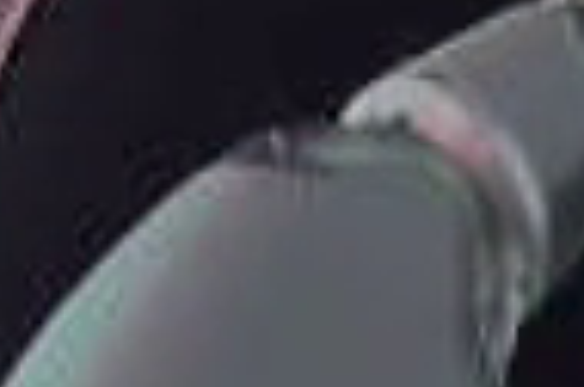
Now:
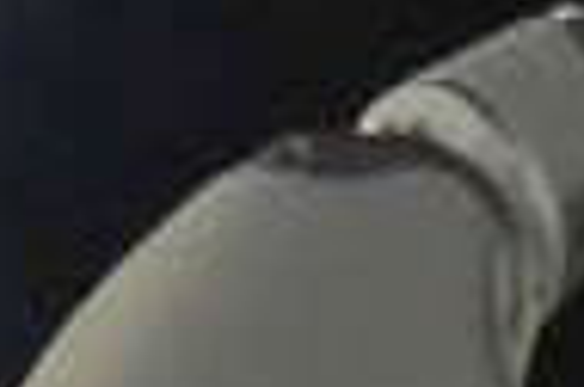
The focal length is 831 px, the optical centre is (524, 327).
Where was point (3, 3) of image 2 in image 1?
[30, 127]
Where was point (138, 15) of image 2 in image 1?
[163, 143]
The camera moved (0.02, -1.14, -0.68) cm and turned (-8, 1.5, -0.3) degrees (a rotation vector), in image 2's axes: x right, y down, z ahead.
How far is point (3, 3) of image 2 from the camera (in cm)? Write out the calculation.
Same point in image 1: (30, 127)
Lens distortion: too large to triangulate
Estimated depth ≈ 112.9 cm
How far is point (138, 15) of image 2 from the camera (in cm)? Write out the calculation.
Same point in image 1: (163, 143)
Lens distortion: too large to triangulate
Estimated depth ≈ 98.6 cm
